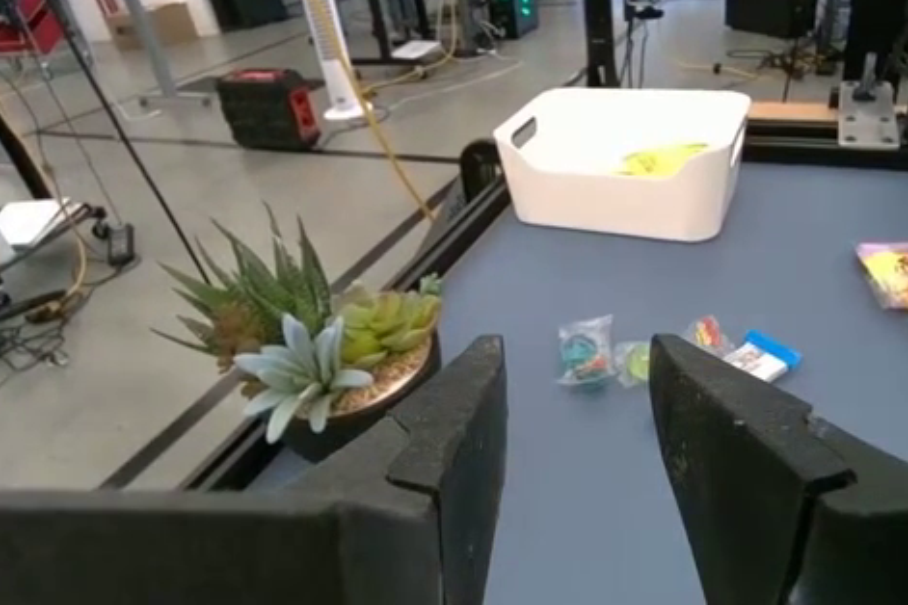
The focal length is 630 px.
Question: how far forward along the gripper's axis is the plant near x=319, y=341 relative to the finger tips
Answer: Something like 15.8 centimetres.

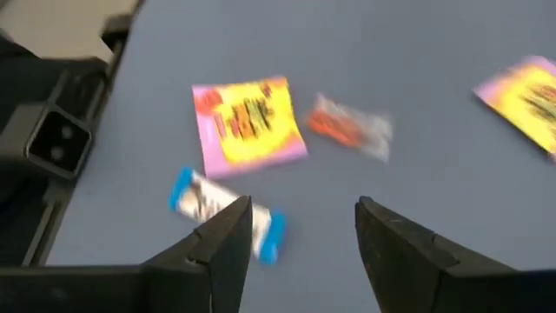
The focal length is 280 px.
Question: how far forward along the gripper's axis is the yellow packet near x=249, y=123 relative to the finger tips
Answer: Something like 12.7 centimetres.

